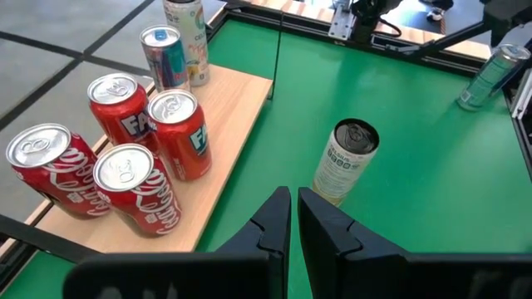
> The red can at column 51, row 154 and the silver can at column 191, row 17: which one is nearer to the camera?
the red can
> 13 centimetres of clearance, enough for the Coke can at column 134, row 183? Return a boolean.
true
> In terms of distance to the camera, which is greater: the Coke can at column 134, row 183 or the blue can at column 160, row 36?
the blue can
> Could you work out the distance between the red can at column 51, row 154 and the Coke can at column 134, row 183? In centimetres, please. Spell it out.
nine centimetres
